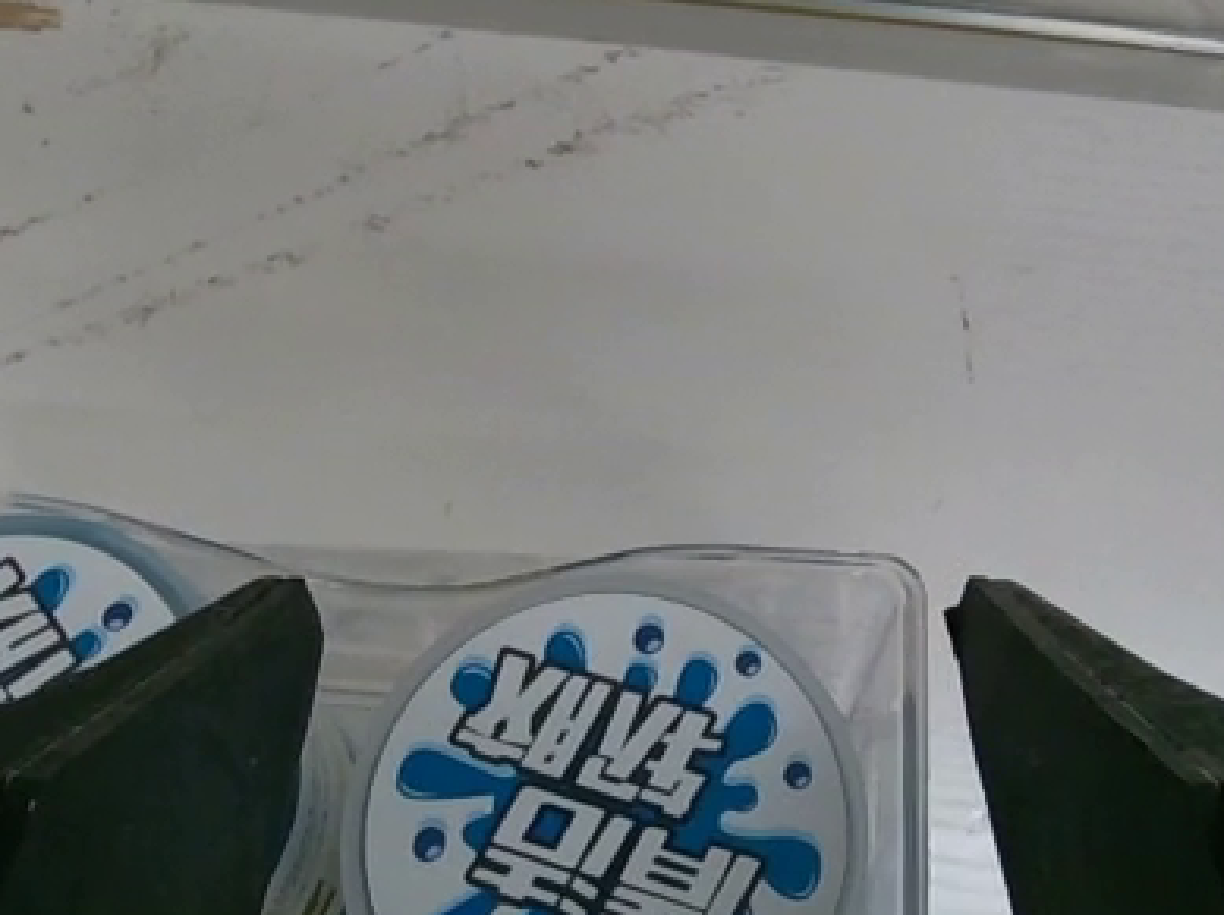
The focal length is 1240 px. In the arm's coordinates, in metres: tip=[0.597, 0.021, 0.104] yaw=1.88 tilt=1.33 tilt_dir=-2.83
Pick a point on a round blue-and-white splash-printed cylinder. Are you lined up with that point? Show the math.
Round blue-and-white splash-printed cylinder: pixel (602, 831)
Spot straight below the gripper: (638, 627)
Offset right in the picture ≈ -0.004 m
Offset up in the picture ≈ -0.025 m
Picture right, in the arm's axes = (cos(yaw), sin(yaw)) = (cos(1.88), sin(1.88)) = (-0.304, 0.953)
Picture up, in the arm's axes = (-sin(yaw), cos(yaw)) = (-0.953, -0.304)
Move = offset right · picture right + offset up · picture up = -0.004 · (-0.304, 0.953) + (-0.025) · (-0.953, -0.304) = (0.025, 0.004) m
Goal = tip + move = (0.597, 0.021) + (0.025, 0.004) = (0.622, 0.025) m
Length of the move = √(0.025² + 0.004²) = 0.025 m
Lined up (within 0.02 m)? 0.025 ≥ 0.02, so no
